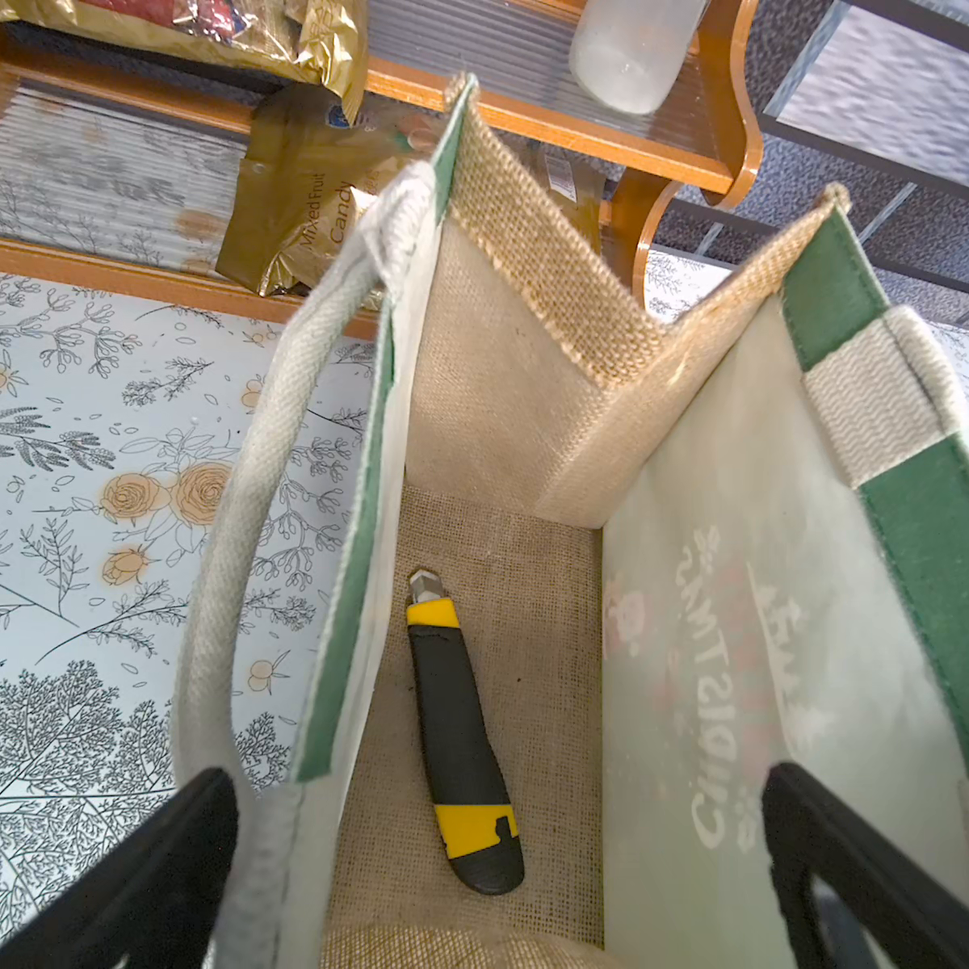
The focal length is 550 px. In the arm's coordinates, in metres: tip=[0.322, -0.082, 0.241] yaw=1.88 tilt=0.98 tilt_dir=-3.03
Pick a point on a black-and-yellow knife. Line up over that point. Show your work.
Black-and-yellow knife: at (476, 819)
Spot straight below the gripper: (380, 787)
Offset right in the image ≈ 0.048 m
Offset up in the image ≈ -0.013 m
Image right, in the arm's axes = (cos(yaw), sin(yaw)) = (cos(1.88), sin(1.88)) = (-0.304, 0.953)
Image up, in the arm's axes = (-sin(yaw), cos(yaw)) = (-0.953, -0.304)
Move = offset right × image right + offset up × image up = 0.048 × (-0.304, 0.953) + (-0.013) × (-0.953, -0.304) = (-0.002, 0.050) m
Goal = tip + move = (0.322, -0.082) + (-0.002, 0.050) = (0.320, -0.032) m
Length of the move = √((-0.002)² + 0.050²) = 0.050 m
Lined up to begin with (within 0.02 m)? 0.050 ≥ 0.02, so no
